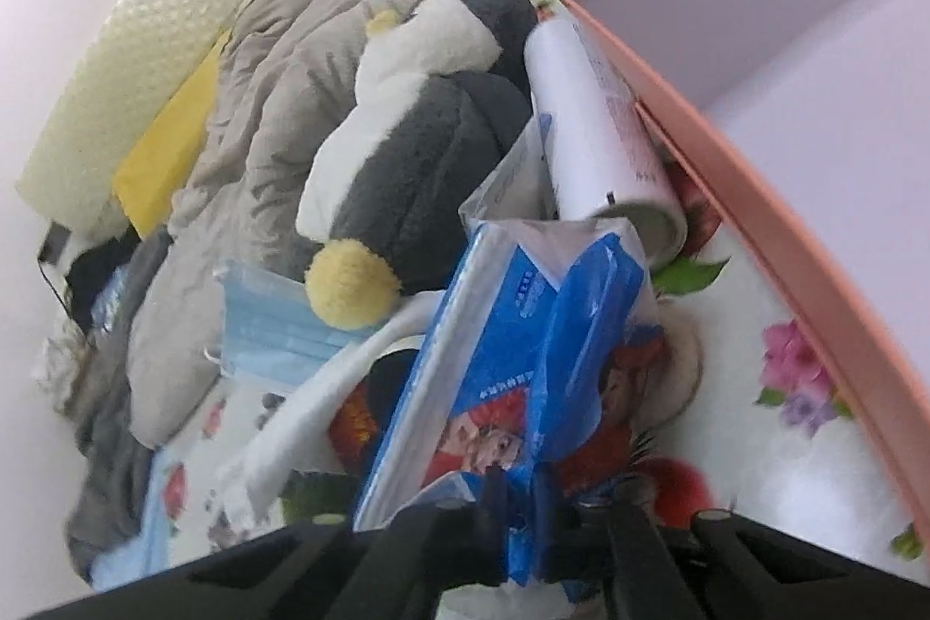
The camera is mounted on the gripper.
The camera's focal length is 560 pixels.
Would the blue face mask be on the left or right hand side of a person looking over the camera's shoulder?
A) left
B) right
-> A) left
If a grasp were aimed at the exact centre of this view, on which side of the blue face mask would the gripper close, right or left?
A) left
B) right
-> B) right
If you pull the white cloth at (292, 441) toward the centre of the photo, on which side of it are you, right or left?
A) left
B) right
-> B) right
